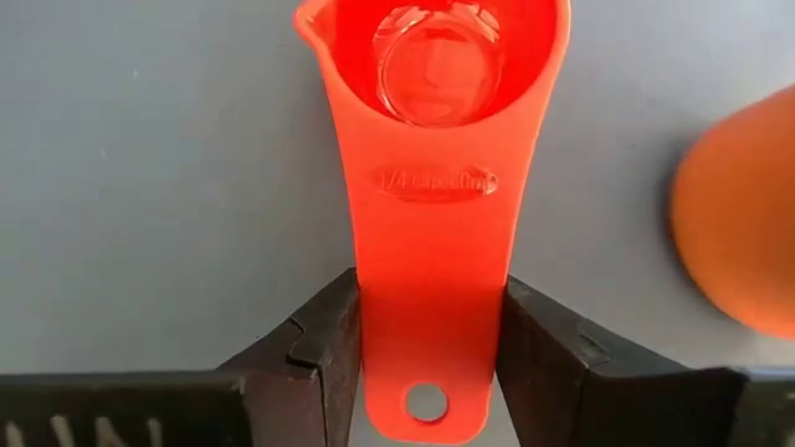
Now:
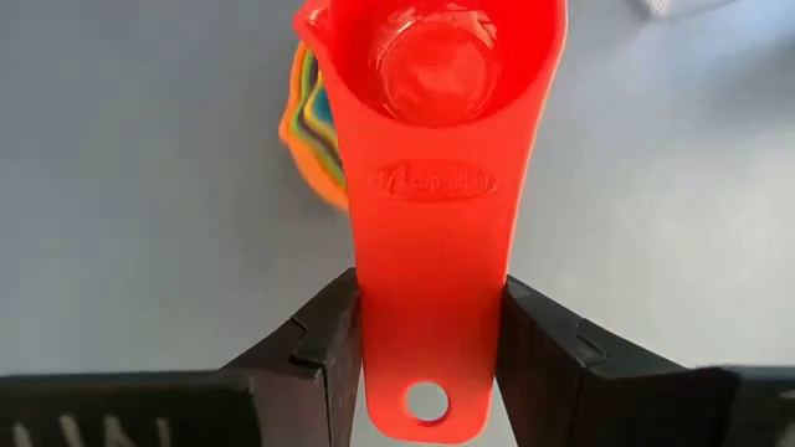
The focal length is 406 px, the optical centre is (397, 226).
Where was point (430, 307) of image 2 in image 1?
moved
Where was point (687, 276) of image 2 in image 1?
out of view
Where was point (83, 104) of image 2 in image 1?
hidden
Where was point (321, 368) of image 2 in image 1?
on the gripper
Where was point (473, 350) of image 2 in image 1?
moved
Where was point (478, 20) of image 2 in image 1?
moved
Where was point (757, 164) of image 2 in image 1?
out of view
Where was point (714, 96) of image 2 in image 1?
out of view
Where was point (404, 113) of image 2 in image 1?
moved
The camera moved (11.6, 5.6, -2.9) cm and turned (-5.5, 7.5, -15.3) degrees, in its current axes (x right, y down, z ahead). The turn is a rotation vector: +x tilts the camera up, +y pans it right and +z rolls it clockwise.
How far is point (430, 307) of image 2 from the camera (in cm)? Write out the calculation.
Same point in image 1: it moved, so can't triangulate
Depth ≈ 9.0 cm
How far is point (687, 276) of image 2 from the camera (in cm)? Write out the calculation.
Same point in image 1: out of view, so can't triangulate
Depth ≈ 27.1 cm
